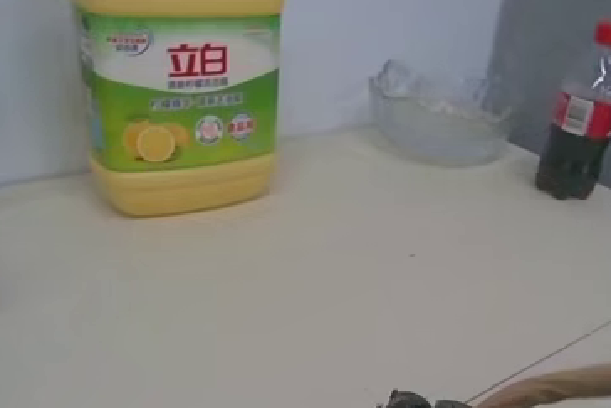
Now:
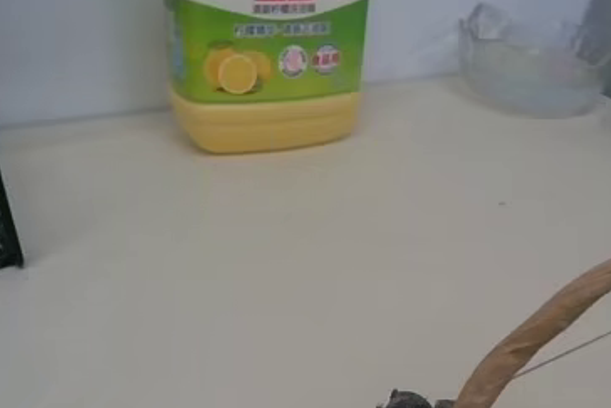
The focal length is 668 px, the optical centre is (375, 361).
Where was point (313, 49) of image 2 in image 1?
[227, 118]
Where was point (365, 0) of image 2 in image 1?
[275, 71]
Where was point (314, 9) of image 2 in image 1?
[227, 82]
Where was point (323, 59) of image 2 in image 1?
[238, 126]
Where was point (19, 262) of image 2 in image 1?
out of view
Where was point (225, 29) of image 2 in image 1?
[142, 104]
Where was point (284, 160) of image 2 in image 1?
[205, 220]
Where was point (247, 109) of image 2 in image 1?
[167, 175]
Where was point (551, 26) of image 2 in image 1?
[456, 79]
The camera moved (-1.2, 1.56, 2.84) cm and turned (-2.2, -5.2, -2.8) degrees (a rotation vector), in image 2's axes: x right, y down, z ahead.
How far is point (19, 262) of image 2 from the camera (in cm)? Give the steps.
Same point in image 1: out of view, so can't triangulate
Estimated depth ≈ 35.7 cm
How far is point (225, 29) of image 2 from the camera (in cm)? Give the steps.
Same point in image 1: (142, 104)
Lens distortion: small
Corrected for the turn = (142, 104) rotated by (2.2, 5.2, 2.8) degrees = (218, 72)
Disparity in y = 72 − 29 = 43 px
Pixels from centre = 72 − 361 = -289 px
Depth = (focal length × move down − pixels from centre × move ahead) / disparity = (668 × 1.56 − (-289) × 2.84) / 43 = (1042.08 − (-820.76)) / 43 = 1862.84 / 43 = 43.3 cm
